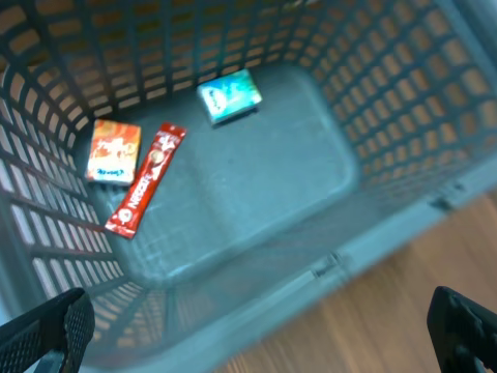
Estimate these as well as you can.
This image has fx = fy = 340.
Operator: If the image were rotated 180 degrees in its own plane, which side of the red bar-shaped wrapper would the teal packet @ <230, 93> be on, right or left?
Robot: left
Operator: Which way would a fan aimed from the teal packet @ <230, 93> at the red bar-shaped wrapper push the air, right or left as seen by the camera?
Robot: left
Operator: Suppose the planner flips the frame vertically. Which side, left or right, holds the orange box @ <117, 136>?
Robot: left
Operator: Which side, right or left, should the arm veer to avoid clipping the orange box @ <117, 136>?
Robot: right
